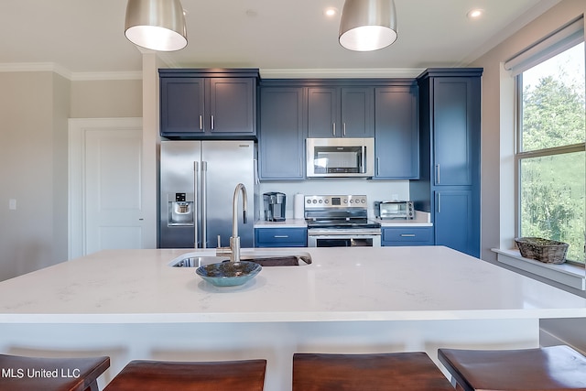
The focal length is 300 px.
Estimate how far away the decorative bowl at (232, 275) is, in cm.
109.3
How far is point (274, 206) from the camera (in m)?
3.361
